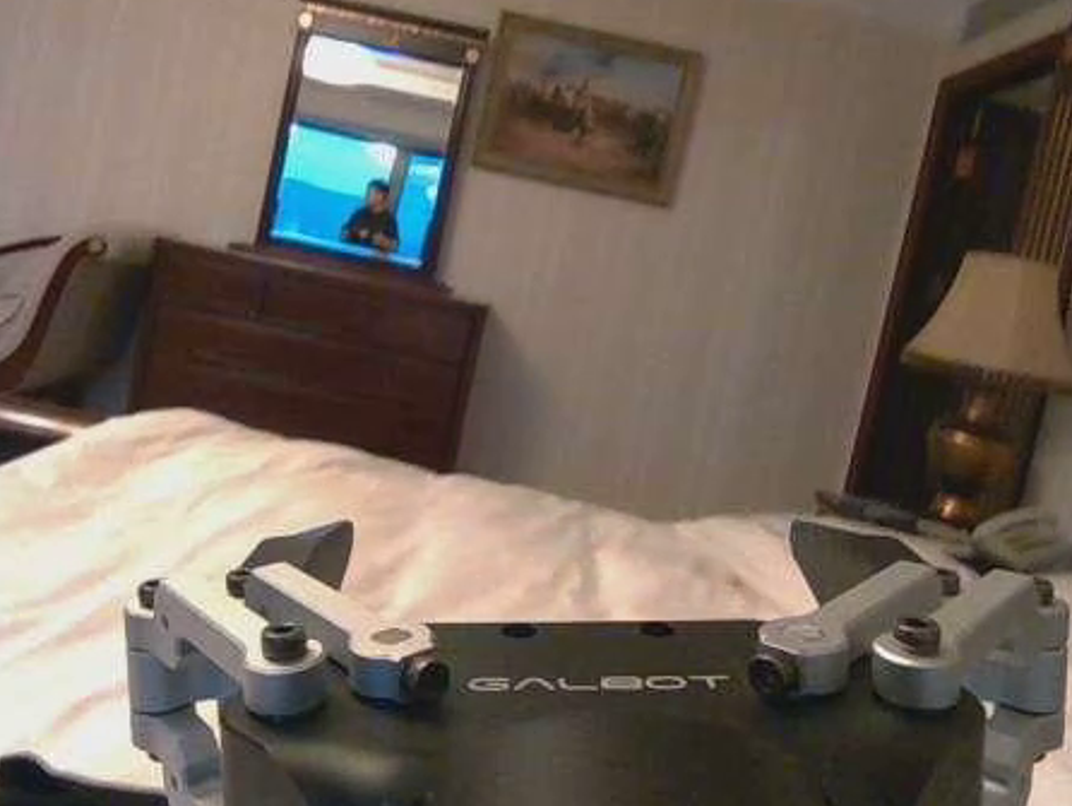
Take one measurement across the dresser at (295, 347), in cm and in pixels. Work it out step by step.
True size ≈ 110.5 cm
Opposite edges: (145, 317), (471, 383)
Apparent size = √((471 − 145)² + (383 − 317)²) = 333 px
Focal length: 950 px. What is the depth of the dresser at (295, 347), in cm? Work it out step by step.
Depth = focal length × true size / apparent size = 950 × 110.5 / 333 = 315.2 cm
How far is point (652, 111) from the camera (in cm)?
365.9
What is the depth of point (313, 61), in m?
3.557
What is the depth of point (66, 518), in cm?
114.2
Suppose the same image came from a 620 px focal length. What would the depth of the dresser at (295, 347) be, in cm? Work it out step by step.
Depth = focal length × true size / apparent size = 620 × 110.5 / 333 = 205.7 cm
